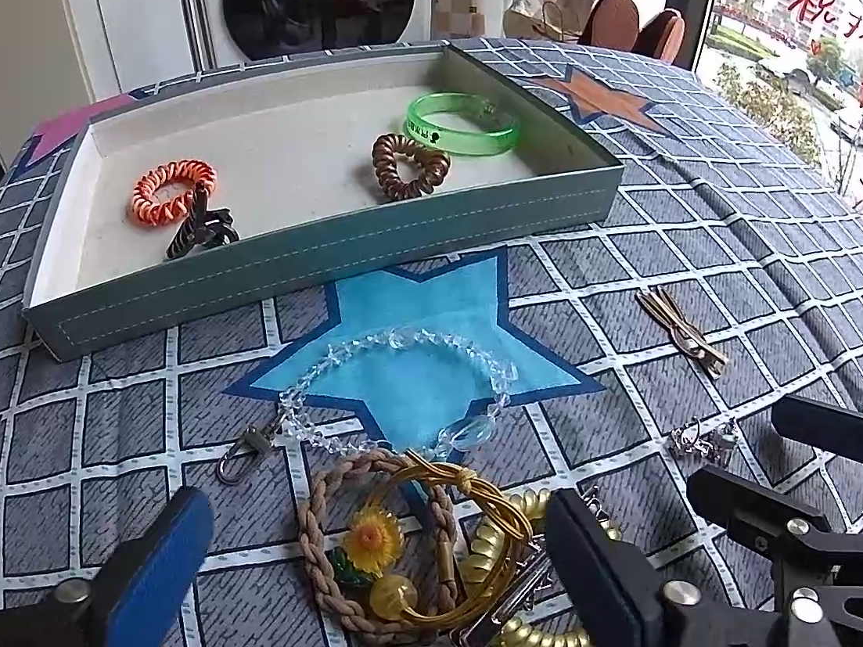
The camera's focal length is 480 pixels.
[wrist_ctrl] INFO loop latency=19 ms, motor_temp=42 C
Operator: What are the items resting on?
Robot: A grey patterned cloth with white grid lines and stars
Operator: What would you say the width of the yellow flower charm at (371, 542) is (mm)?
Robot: 17 mm.
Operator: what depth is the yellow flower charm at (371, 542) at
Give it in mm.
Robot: 132 mm.
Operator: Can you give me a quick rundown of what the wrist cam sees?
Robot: A shallow open box holds a few coiled hair ties and a clear green wristband. In front of it are a clear beaded strand with a metal clasp, a braided brown band, and a bundle of gold-coloured cords and coils with a yellow flower. Black gripper parts show along the bottom and right edges.
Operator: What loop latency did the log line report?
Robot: 19 ms
